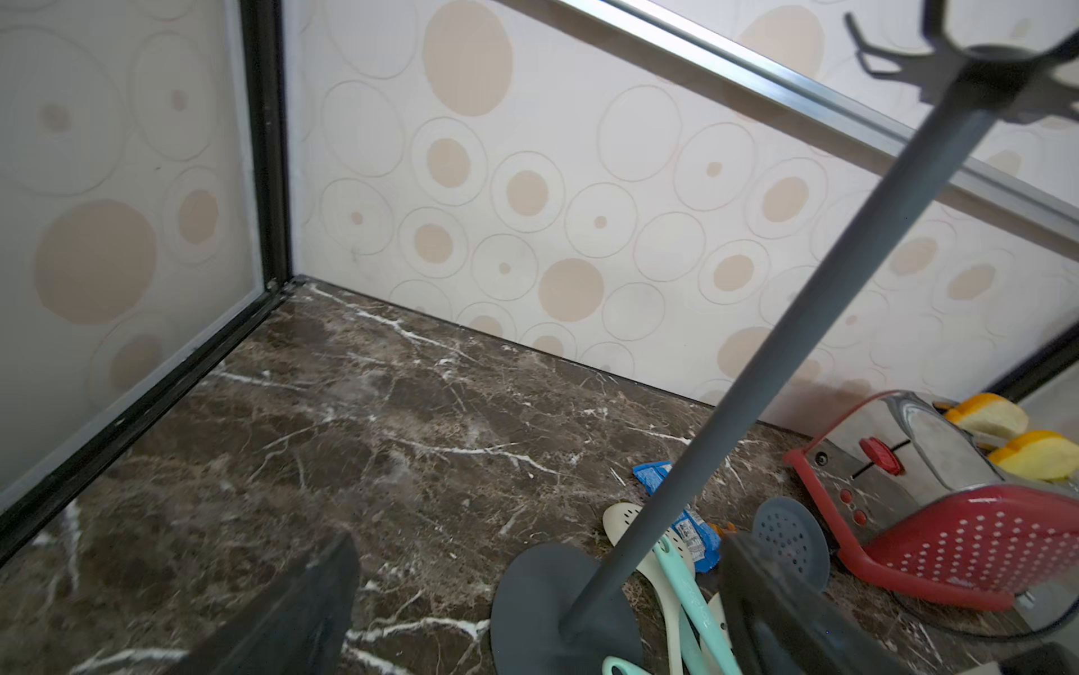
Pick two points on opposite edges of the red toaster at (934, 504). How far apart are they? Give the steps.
Real size ≈ 19.3 cm
Edges: (881, 586), (974, 444)
Size in the image = √((974 − 881)² + (586 − 444)²) = 170 px
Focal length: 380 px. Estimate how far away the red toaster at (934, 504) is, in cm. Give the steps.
Distance = focal length × real size / size in the image = 380 × 19.3 / 170 = 43.1 cm
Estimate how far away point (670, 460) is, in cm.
53.1
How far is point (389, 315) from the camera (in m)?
0.560
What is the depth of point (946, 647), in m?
0.453
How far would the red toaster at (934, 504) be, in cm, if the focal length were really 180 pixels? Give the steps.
Distance = focal length × real size / size in the image = 180 × 19.3 / 170 = 20.4 cm
